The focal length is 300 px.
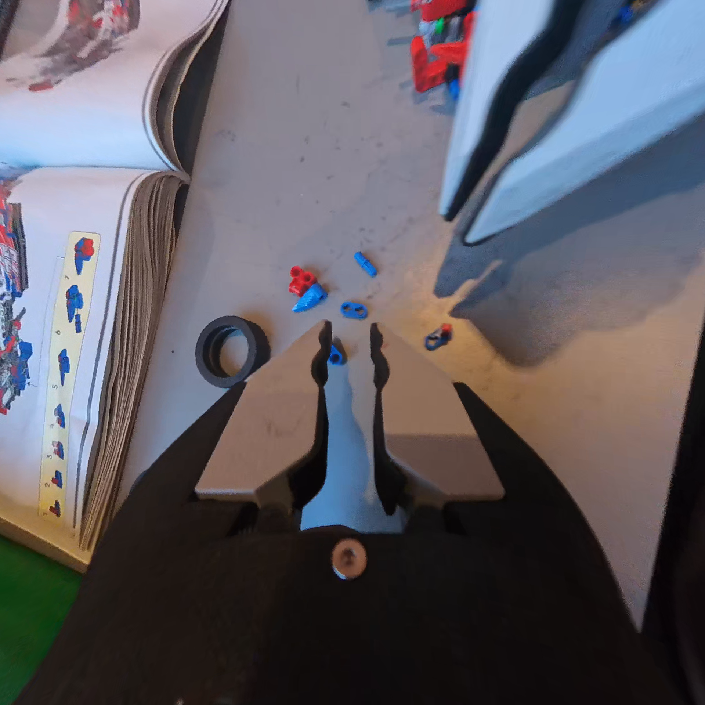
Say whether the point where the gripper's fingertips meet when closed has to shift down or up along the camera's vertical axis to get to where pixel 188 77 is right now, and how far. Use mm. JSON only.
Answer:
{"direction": "up", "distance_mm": 194}

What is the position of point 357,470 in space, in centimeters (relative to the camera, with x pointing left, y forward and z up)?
(-0.3, 15.8, -6.3)

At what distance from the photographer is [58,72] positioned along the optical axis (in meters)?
0.21

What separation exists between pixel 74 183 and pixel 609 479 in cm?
34.7

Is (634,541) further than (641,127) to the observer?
Yes

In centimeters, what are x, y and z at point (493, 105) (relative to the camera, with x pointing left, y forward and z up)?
(-3.9, 8.1, 6.8)

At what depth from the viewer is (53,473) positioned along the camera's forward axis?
0.19 metres

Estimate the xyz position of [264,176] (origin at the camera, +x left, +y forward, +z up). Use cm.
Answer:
(5.8, 19.6, 11.6)

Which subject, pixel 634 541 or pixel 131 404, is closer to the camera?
pixel 634 541

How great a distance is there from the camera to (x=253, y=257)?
0.19m

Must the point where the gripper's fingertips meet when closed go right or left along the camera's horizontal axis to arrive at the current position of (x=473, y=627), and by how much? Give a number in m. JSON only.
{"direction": "right", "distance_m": 0.018}

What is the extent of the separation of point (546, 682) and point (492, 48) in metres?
0.13

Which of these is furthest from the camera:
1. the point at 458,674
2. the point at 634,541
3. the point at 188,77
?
the point at 188,77

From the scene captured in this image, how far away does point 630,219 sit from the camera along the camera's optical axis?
5.43 inches

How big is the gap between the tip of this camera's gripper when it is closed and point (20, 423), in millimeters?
239

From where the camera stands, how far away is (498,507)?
6.2 cm

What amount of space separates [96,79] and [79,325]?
0.534ft

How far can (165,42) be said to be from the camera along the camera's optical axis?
202mm

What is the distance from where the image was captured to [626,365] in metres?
0.13

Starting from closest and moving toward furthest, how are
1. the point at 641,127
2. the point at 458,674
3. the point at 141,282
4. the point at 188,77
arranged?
the point at 458,674, the point at 641,127, the point at 141,282, the point at 188,77

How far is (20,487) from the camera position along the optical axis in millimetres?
201

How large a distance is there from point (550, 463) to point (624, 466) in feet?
0.09

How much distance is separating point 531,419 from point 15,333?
0.32 metres

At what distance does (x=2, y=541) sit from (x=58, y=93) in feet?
1.03

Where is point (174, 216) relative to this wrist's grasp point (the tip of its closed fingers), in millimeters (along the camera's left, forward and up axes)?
(127, 60, 82)

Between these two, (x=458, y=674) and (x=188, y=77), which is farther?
(x=188, y=77)

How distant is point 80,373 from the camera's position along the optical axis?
181 millimetres
